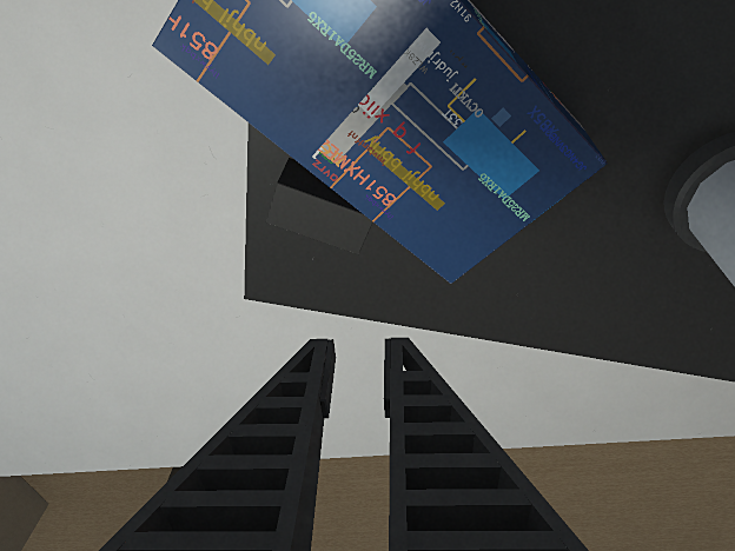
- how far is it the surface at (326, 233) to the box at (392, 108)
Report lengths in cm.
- Approx. 11 centimeters.
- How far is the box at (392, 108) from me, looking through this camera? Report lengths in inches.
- Approx. 11 inches.
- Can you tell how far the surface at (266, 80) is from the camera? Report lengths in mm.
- Approx. 284 millimeters.
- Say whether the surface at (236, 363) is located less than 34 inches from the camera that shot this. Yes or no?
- Yes.
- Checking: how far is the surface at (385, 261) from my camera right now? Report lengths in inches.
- Approx. 17 inches.
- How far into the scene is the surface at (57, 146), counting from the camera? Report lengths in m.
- Approx. 0.39 meters.
